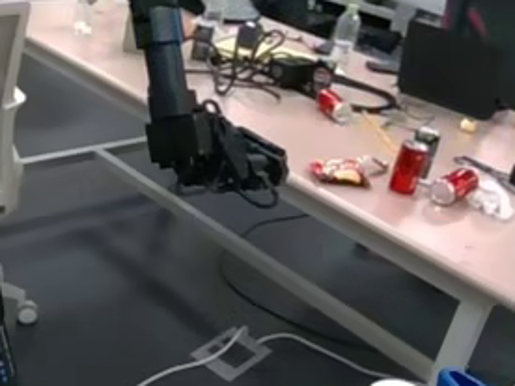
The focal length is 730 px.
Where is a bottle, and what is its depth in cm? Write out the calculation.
Location: (347, 27)
Edges: (339, 66), (352, 3)
Apparent size = sqrt((352 - 339)**2 + (66 - 3)**2) = 64 px
Physical size ~ 18.9 cm
Distance = focal length * physical size / apparent size = 730 * 18.9 / 64 = 215.6 cm
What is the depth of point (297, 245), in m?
2.744
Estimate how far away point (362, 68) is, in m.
2.313
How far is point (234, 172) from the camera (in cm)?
63.1
